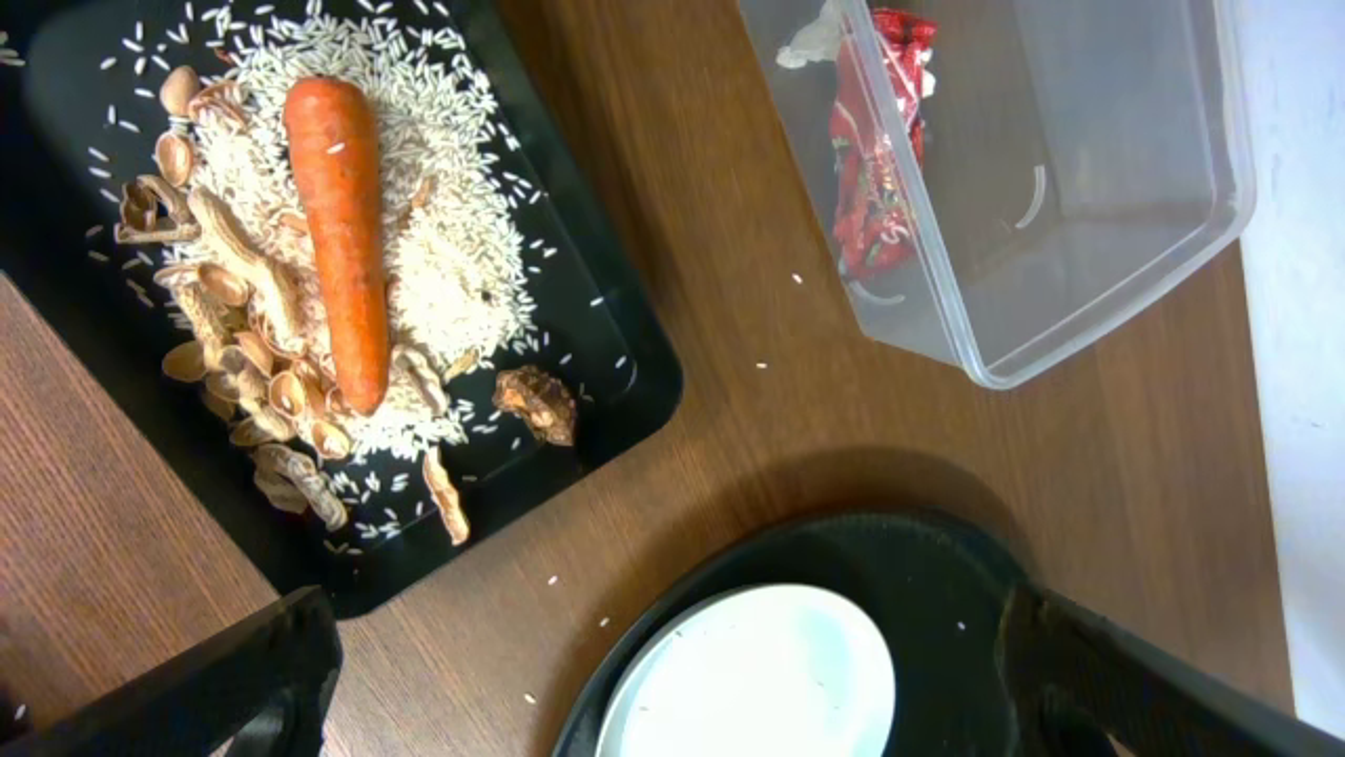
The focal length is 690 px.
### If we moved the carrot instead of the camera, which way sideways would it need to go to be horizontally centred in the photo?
right

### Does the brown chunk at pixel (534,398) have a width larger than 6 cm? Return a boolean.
false

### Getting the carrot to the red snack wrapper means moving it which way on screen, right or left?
right

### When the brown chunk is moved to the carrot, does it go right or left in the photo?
left

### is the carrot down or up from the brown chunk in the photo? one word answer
up

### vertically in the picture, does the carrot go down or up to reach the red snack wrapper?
down

